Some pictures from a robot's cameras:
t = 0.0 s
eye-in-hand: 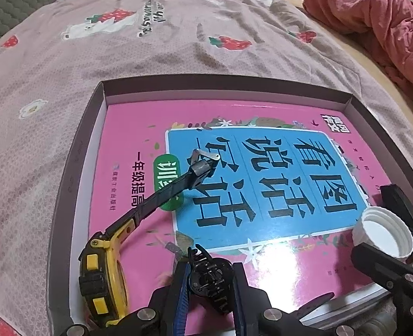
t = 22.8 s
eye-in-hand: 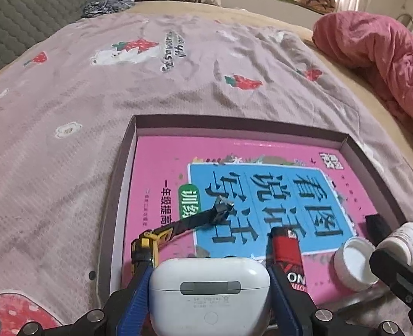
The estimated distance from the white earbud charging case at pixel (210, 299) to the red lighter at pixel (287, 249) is 10cm.
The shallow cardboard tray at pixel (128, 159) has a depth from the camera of 23cm.
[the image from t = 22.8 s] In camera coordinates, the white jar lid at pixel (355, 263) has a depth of 17cm.
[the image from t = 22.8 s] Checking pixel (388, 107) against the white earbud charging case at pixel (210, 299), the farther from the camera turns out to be pixel (388, 107).
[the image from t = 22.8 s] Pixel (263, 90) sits 41cm from the camera.
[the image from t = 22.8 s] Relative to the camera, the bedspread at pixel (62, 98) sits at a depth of 31cm.
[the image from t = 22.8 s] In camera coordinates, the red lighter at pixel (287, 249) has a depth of 17cm.
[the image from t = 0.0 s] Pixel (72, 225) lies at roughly 12cm from the camera.
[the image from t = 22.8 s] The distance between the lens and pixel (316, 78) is 52cm.
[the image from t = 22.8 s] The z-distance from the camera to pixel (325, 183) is 26cm.
